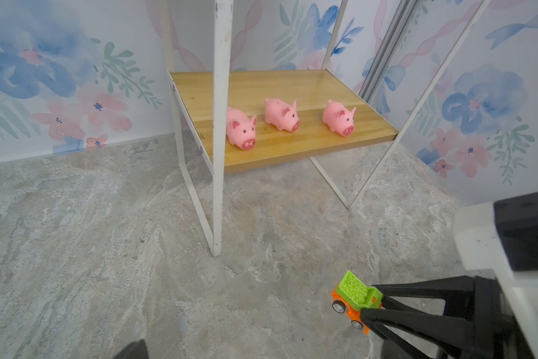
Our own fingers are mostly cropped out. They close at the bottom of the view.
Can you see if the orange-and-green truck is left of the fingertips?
No
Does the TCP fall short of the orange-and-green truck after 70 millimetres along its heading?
Yes
